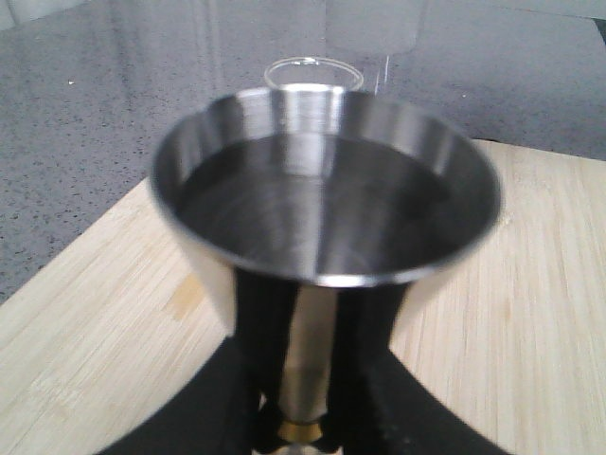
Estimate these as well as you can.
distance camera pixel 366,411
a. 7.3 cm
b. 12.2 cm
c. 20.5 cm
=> a. 7.3 cm
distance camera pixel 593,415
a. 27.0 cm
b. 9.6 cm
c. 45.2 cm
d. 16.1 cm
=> d. 16.1 cm
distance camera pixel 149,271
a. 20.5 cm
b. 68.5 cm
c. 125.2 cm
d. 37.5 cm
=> a. 20.5 cm
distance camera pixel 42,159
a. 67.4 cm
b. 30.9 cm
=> b. 30.9 cm
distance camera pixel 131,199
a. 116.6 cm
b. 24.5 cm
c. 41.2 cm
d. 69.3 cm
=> b. 24.5 cm
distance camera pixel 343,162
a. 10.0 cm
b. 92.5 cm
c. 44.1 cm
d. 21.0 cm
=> a. 10.0 cm
